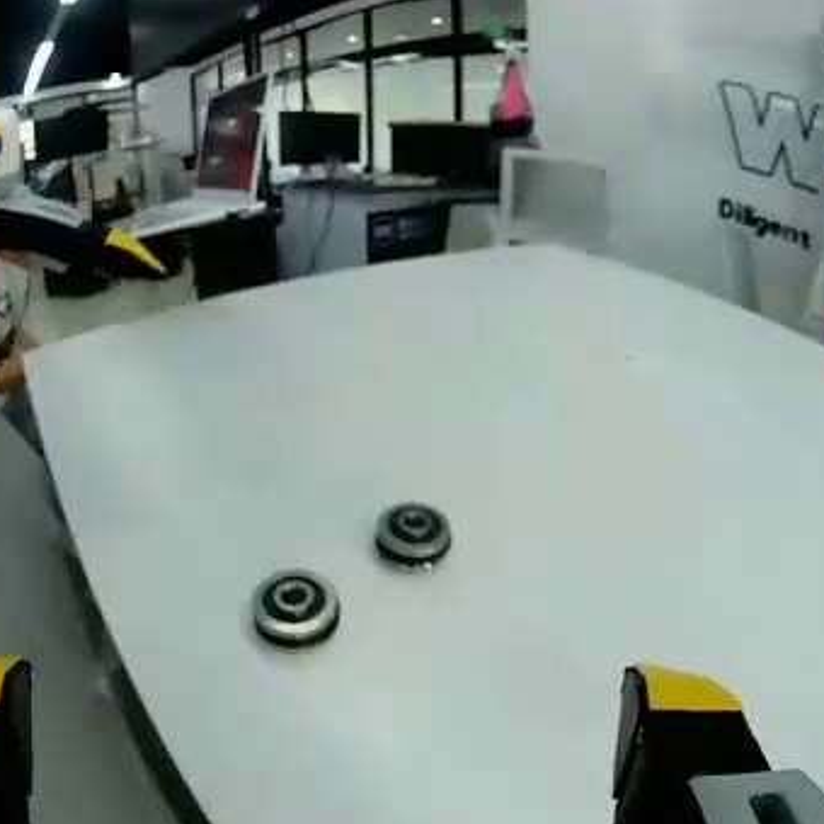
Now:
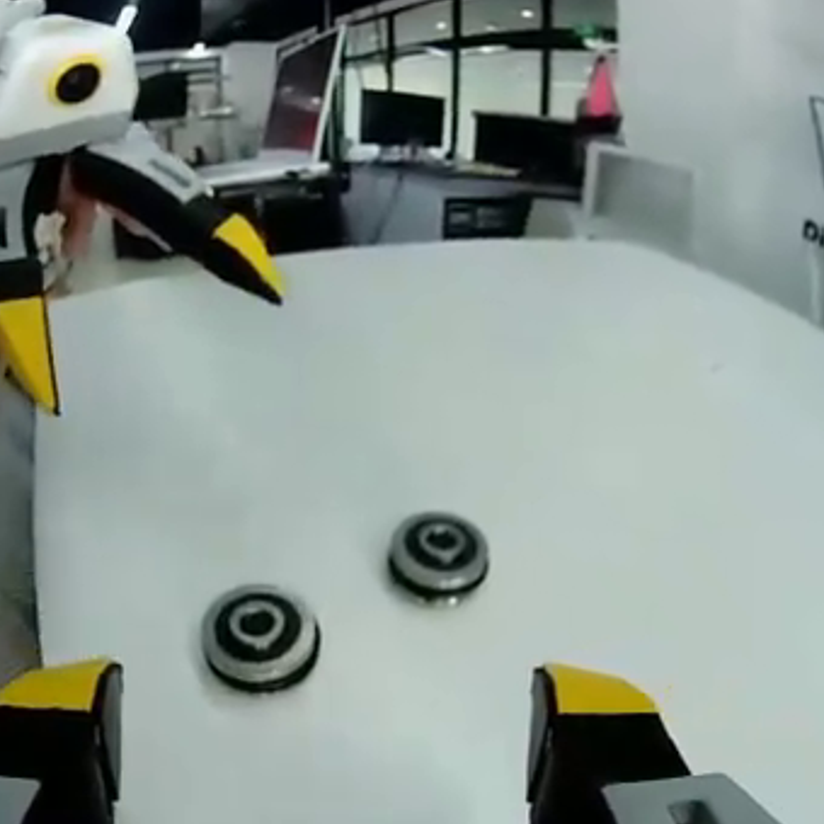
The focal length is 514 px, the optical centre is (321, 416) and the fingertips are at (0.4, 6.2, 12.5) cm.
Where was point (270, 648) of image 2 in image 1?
[305, 612]
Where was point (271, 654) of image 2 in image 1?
[307, 616]
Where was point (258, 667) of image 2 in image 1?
[298, 627]
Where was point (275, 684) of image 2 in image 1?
[312, 639]
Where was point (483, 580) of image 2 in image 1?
[449, 548]
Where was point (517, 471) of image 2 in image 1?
[465, 463]
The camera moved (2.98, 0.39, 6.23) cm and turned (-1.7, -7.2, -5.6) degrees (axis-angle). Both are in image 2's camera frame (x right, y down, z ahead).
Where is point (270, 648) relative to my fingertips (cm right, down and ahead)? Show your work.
Match in image 1: (305, 612)
Lens distortion: large, but it mostly cancels out here
Without the rotation = (305, 612) rotated by (1.7, 7.2, 5.6) degrees = (351, 596)
Disparity in x = 351 − 270 = 81 px
Pixels from centre = 351 − 321 = 30 px
Depth = (focal length × move right − pixels from centre × move ahead) ÷ disparity = (514 × 2.98 − 30 × 6.23) ÷ 81 = (1531.72 − 186.9) ÷ 81 = 1344.82 ÷ 81 = 16.6 cm
Right of the camera ≈ -1.8 cm
Down from the camera ≈ 8.0 cm
Offset = (right, down, depth) − fingertips = (-1.8, 8.0, 16.6) − (0.4, 6.2, 12.5) = (-2.2, 1.8, 4.1) cm
Would the fingertips close on that exact spot? no
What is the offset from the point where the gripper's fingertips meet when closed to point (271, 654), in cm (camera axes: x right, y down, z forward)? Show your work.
Match in image 1: (307, 616)
Lens distortion: large, but it mostly cancels out here
Without the rotation = (307, 616) rotated by (1.7, 7.2, 5.6) degrees = (353, 600)
Disparity in x = 353 − 271 = 82 px
Pixels from centre = 353 − 321 = 32 px
Depth = (focal length × move right − pixels from centre × move ahead) ÷ disparity = (514 × 2.98 − 32 × 6.23) ÷ 82 = (1531.72 − 199.36) ÷ 82 = 1332.36 ÷ 82 = 16.2 cm
Right of the camera ≈ -1.7 cm
Down from the camera ≈ 8.1 cm
Offset = (right, down, depth) − fingertips = (-1.7, 8.1, 16.2) − (0.4, 6.2, 12.5) = (-2.1, 1.9, 3.7) cm
Would the fingertips close on that exact spot? no
